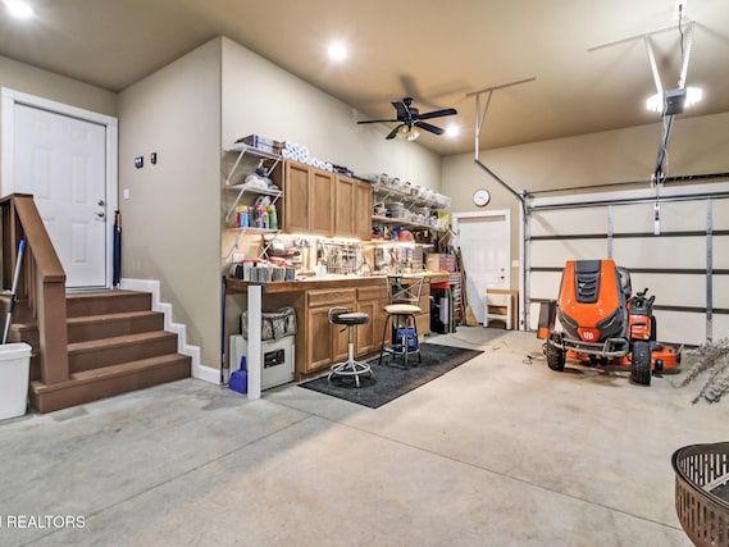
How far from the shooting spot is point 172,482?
2.21 metres

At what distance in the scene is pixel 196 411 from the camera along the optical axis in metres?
3.24

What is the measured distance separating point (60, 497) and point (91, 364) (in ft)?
6.22

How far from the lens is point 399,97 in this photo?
520cm

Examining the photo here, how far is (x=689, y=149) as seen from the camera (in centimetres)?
570

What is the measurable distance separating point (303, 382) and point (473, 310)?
4.62 meters

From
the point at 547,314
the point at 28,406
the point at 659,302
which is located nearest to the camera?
the point at 28,406

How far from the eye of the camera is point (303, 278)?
167 inches

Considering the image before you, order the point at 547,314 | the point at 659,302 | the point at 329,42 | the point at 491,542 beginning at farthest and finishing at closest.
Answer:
the point at 659,302
the point at 547,314
the point at 329,42
the point at 491,542

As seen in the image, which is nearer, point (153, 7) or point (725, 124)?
point (153, 7)

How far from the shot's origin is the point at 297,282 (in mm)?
3887

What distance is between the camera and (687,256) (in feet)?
18.9

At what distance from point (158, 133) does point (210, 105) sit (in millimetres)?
1066

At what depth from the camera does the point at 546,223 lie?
6874 mm

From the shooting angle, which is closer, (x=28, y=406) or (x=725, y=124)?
(x=28, y=406)

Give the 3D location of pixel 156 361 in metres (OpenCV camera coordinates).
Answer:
(-2.09, 0.89, 4.00)

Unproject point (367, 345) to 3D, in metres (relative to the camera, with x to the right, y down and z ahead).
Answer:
(0.04, 0.89, 4.80)

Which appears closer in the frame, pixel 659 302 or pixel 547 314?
pixel 547 314

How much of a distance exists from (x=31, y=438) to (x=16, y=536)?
120cm

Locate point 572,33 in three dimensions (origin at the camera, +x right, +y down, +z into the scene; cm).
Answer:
(202, -233, 368)

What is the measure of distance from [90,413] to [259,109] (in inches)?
129

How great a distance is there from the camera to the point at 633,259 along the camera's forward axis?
617 cm

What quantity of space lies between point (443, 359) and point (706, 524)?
410 centimetres
